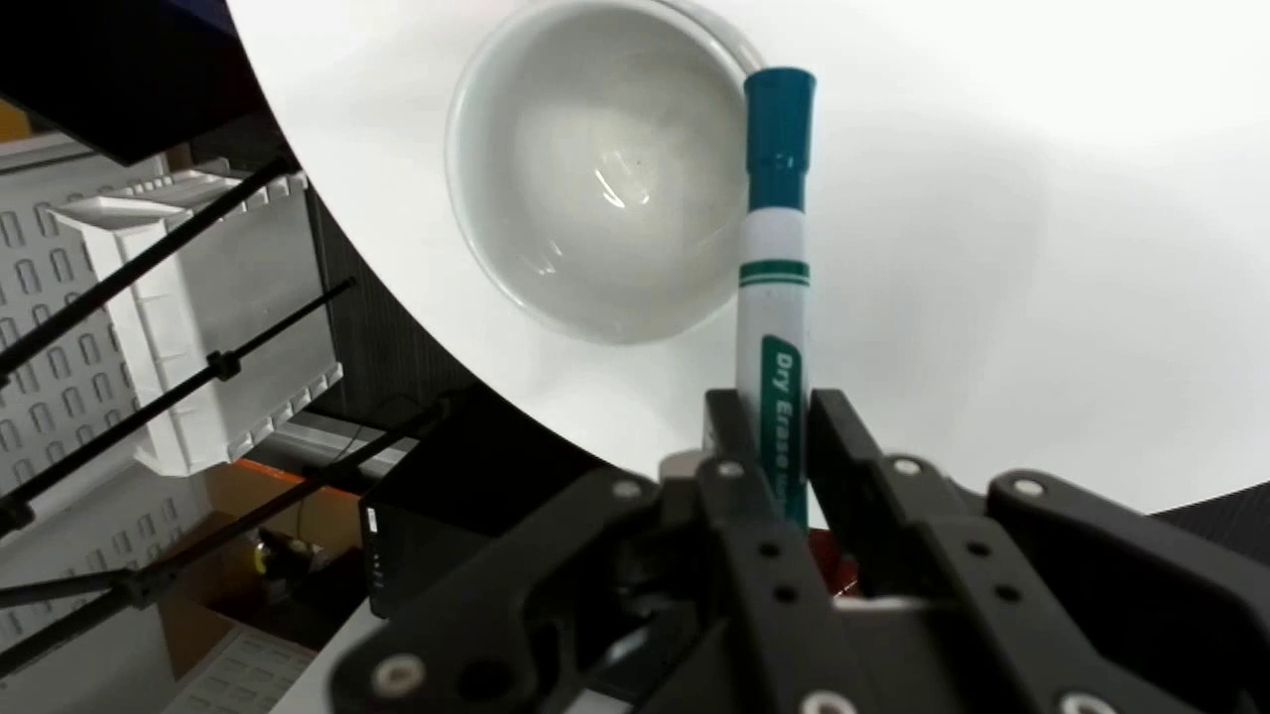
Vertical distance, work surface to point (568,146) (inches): 0.7
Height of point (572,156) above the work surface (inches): 0.7
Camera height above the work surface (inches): 12.9
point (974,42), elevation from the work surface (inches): 0.0
